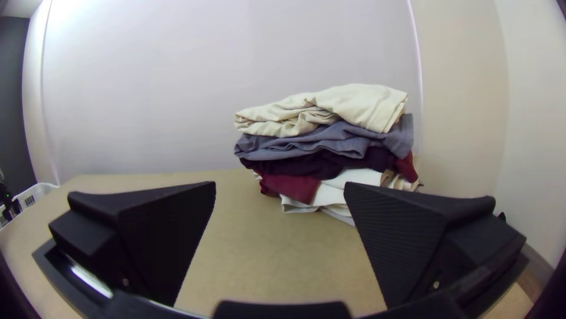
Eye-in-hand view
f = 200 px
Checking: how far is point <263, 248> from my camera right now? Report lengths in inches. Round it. 10 in.
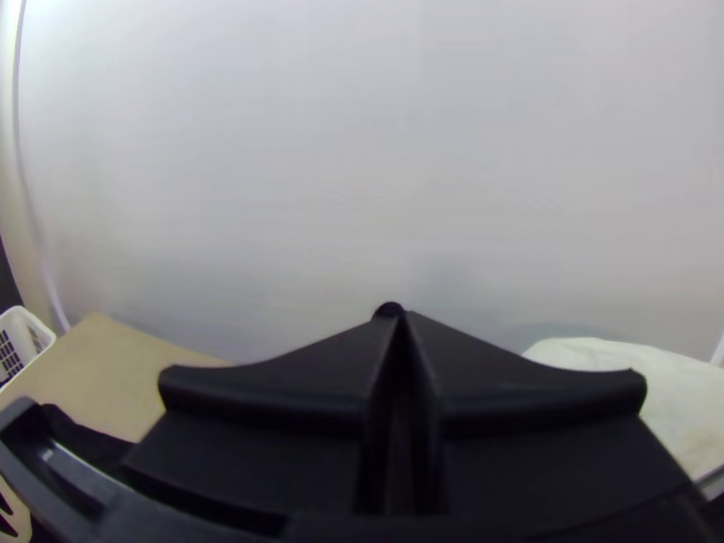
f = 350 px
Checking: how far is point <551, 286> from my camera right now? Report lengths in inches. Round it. 18 in.
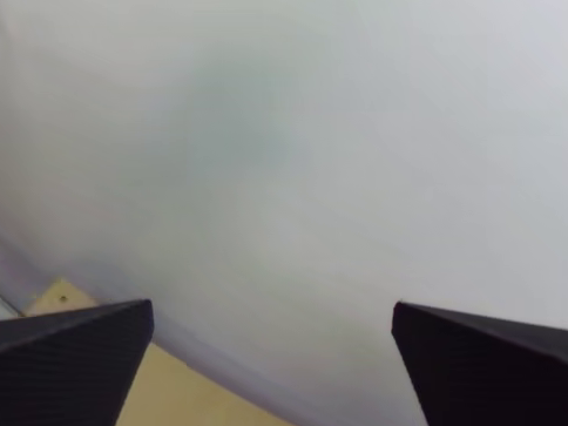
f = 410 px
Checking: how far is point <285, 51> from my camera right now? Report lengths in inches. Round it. 13 in.
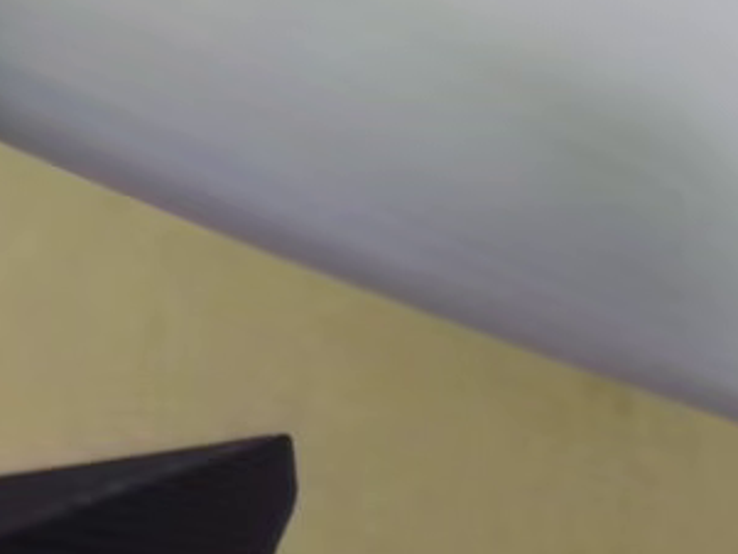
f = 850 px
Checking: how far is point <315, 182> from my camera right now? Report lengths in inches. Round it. 21 in.
